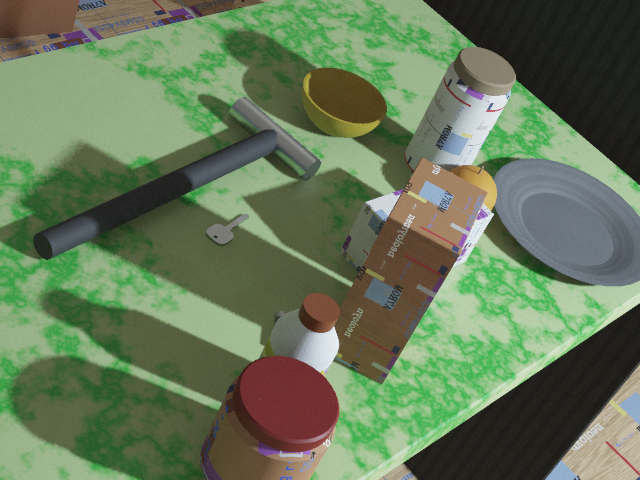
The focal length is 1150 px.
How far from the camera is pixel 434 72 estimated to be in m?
1.43

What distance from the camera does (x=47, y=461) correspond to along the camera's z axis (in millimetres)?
855

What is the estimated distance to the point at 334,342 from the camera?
91.1 cm

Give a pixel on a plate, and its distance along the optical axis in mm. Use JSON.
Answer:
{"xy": [570, 221], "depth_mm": 1291}

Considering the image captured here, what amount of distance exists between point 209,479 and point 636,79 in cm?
82.4

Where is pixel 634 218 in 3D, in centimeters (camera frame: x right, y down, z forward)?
(35.9, -2.5, 131.5)

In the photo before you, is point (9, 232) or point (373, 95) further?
point (373, 95)

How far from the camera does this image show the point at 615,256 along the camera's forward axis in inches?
50.01

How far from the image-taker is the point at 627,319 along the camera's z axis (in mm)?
1548

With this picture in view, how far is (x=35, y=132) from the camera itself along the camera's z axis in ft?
3.62

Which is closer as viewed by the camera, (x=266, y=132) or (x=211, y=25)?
(x=266, y=132)

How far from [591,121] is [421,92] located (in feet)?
0.84

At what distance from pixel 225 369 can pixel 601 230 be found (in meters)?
0.53

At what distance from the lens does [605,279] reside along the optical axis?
1218 millimetres

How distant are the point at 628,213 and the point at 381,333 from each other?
18.12 inches

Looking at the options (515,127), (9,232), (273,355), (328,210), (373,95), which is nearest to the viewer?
(273,355)

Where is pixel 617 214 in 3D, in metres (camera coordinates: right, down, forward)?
(0.340, -0.029, 1.318)

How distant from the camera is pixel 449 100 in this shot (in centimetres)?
118.9

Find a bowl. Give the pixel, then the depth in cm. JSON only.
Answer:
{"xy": [342, 102], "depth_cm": 129.5}
